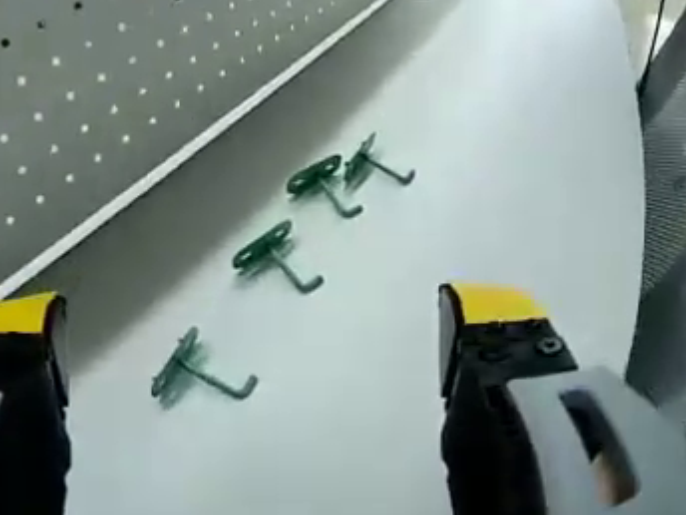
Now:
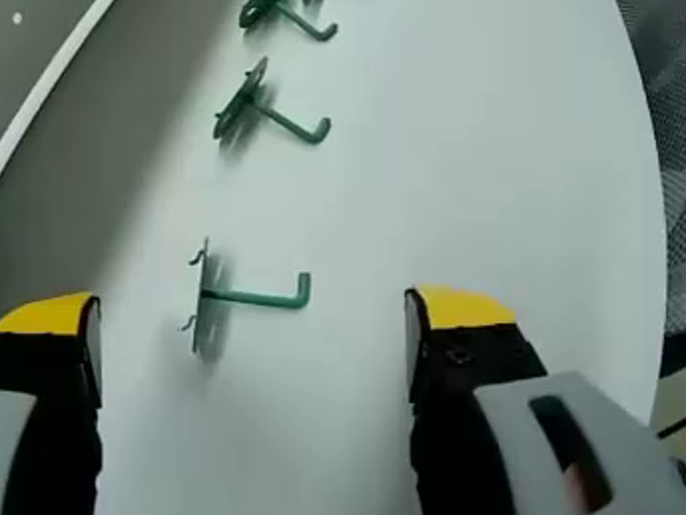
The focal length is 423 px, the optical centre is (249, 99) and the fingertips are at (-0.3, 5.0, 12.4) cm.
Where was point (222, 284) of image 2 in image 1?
[196, 364]
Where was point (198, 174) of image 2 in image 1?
[209, 292]
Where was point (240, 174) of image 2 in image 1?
[242, 300]
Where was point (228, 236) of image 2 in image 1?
[214, 336]
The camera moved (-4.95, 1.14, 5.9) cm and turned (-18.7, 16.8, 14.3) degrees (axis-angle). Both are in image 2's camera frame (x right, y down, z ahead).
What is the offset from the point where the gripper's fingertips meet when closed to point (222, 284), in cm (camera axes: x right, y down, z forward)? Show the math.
In image 1: (196, 364)
Lens distortion: too large to triangulate
Depth ≈ 15.7 cm
Right of the camera ≈ -1.1 cm
Down from the camera ≈ 7.4 cm
From the fingertips = (right, down, depth) - fingertips = (-1.1, 7.4, 15.7) - (-0.3, 5.0, 12.4) = (-0.8, 2.4, 3.3) cm
Would closing now pinch that exact spot? no
